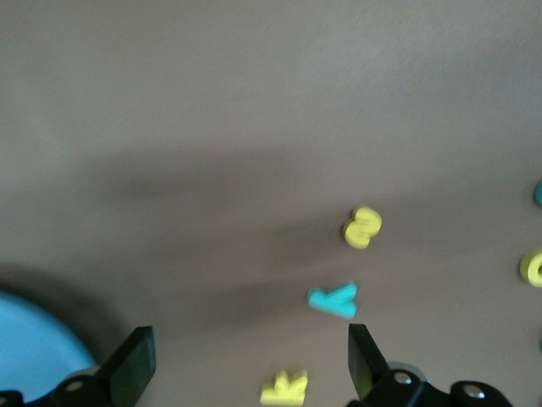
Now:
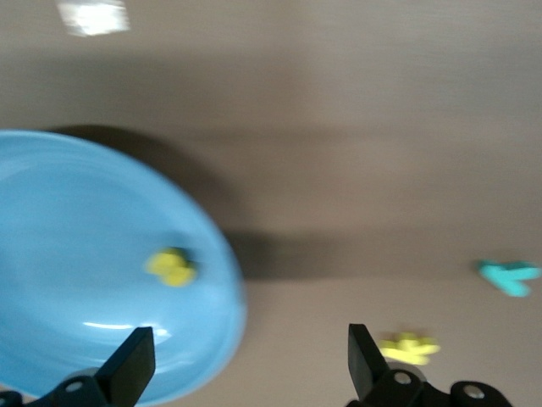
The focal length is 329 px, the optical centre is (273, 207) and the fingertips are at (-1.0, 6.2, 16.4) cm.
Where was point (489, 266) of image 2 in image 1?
[315, 295]
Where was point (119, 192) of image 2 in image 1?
out of view
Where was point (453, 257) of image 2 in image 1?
[280, 296]
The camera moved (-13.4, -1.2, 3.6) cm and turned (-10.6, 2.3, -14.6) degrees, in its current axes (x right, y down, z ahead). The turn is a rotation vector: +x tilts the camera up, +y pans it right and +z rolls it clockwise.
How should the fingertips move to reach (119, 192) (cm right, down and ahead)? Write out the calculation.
Same point in image 1: out of view, so can't triangulate
Depth by eye ≈ 18.3 cm
Right of the camera = (x − centre x) × depth ÷ focal length = (119 − 273) × 18.3 ÷ 329 = -8.6 cm
Down from the camera = (y − centre y) × depth ÷ focal length = (192 − 207) × 18.3 ÷ 329 = -0.8 cm
From the fingertips = (right, down, depth) − fingertips = (-8.6, -0.8, 18.3) − (-1.0, 6.2, 16.4) = (-7.6, -7.0, 1.9) cm
Is that point where the fingertips would close? no
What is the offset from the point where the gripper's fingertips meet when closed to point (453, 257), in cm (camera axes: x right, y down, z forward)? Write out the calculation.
Same point in image 1: (280, 296)
Lens distortion: small
Corrected for the turn = (280, 296) rotated by (10.6, -2.3, 14.6) degrees = (252, 231)
Parallax in x = 252 − 453 = -201 px
Pixels from centre = 252 − 273 = -21 px
Depth = (focal length × move right − pixels from centre × move ahead) ÷ parallax = (329 × (-13.4) − (-21) × 3.6) ÷ (-201) = (-4408.6 − (-75.6)) ÷ (-201) = -4333 ÷ (-201) = 21.6 cm
Right of the camera = (x − centre x) × depth ÷ focal length = (453 − 273) × 21.6 ÷ 329 = 11.8 cm
Down from the camera = (y − centre y) × depth ÷ focal length = (257 − 207) × 21.6 ÷ 329 = 3.3 cm
From the fingertips = (right, down, depth) − fingertips = (11.8, 3.3, 21.6) − (-1.0, 6.2, 16.4) = (12.8, -2.9, 5.2) cm
Is that point where the fingertips would close? no
